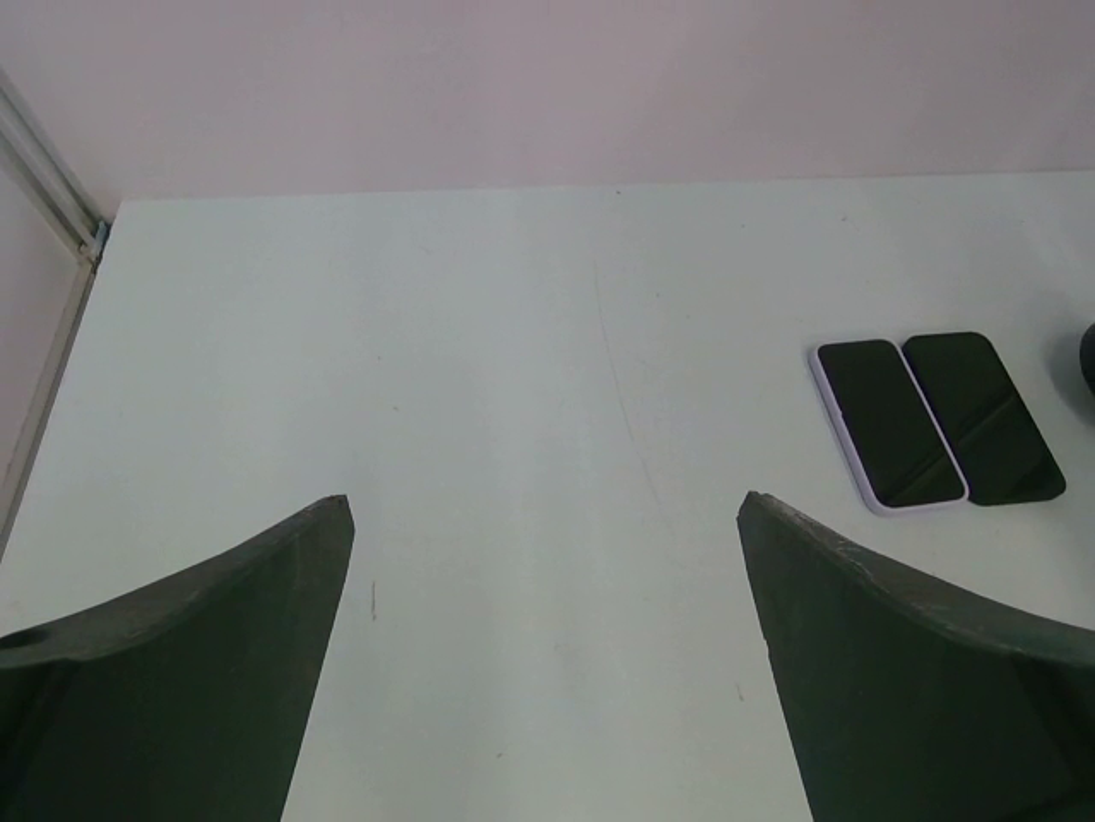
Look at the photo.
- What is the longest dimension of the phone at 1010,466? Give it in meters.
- I'd put the phone at 1010,466 at 0.149 meters.
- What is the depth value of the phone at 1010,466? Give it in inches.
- Approximately 19.5 inches.
